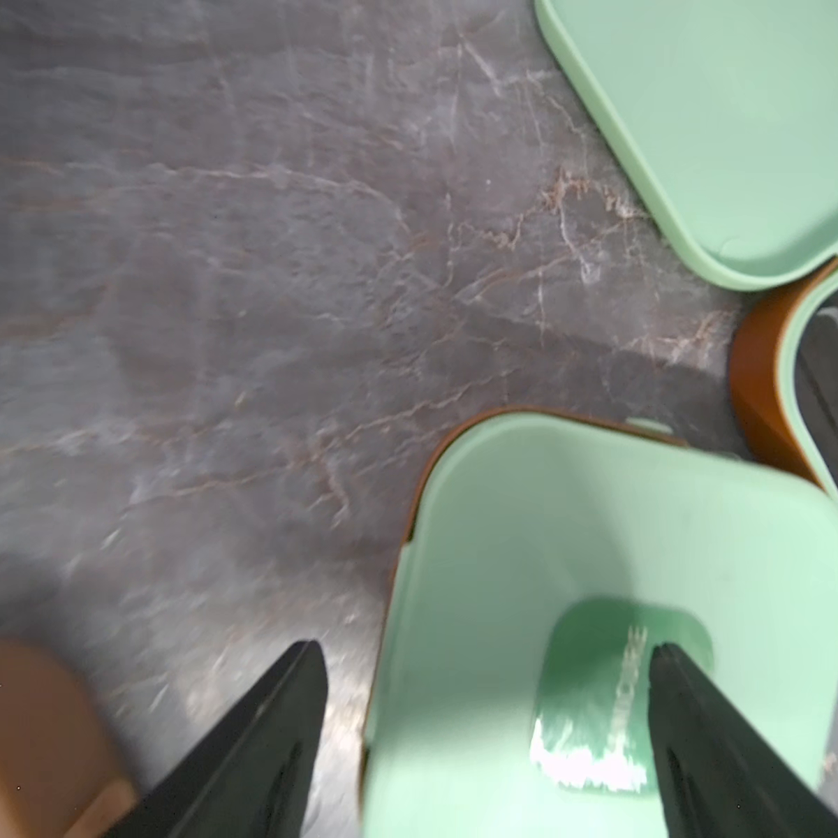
1. In gripper-forward terms, how far away is the closed mint-green nail clipper case at pixel (604, 535) from the tips? Reply in plain English.
Along where the gripper points, the separation between its tips and the closed mint-green nail clipper case at pixel (604, 535) is 1.6 cm.
2. To get the tool pointing straight at the closed mint-green nail clipper case at pixel (604, 535), which way do I go and by how much? Reply in plain English.
Aligning the claw with the closed mint-green nail clipper case at pixel (604, 535) in the tool frame takes 2.7 cm to the right and 1.9 cm up.
